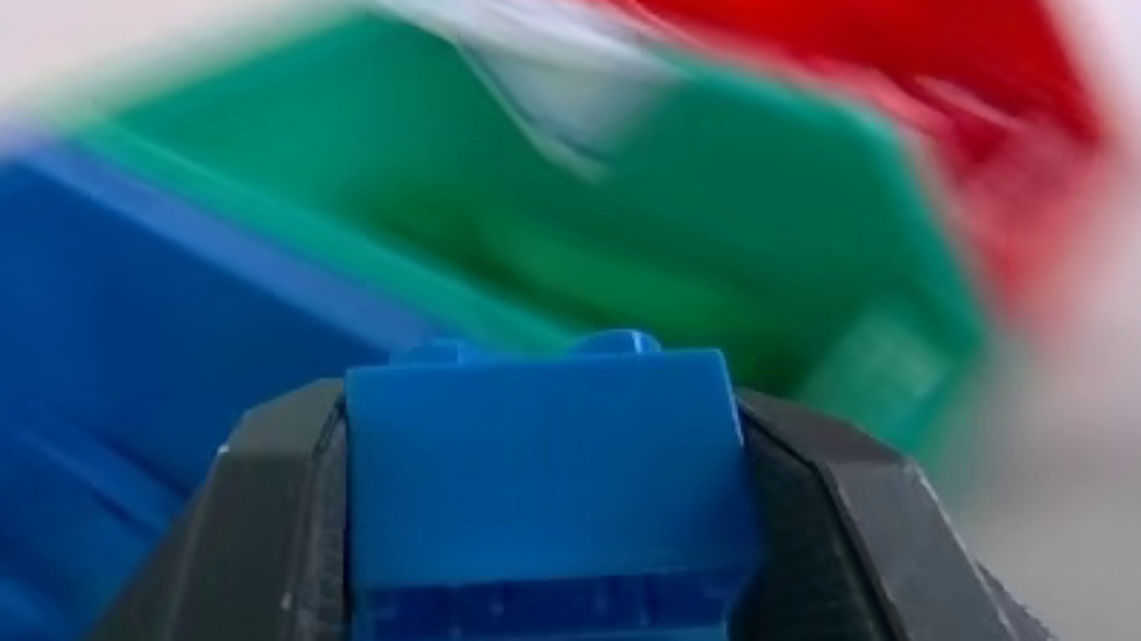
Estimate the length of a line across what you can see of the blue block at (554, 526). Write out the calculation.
True size ≈ 2.3 cm
Opposite edges: (543, 360), (562, 637)
Size in the image = sqrt((562 - 543)^2 + (637 - 360)^2) = 278 px
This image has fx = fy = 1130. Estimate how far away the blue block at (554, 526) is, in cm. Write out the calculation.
Depth = focal length * true size / size in the image = 1130 * 2.3 / 278 = 9.3 cm
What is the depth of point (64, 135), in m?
0.220
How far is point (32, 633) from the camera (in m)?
0.206
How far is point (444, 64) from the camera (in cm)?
28.6
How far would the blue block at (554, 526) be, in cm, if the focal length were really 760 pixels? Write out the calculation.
Depth = focal length * true size / size in the image = 760 * 2.3 / 278 = 6.3 cm
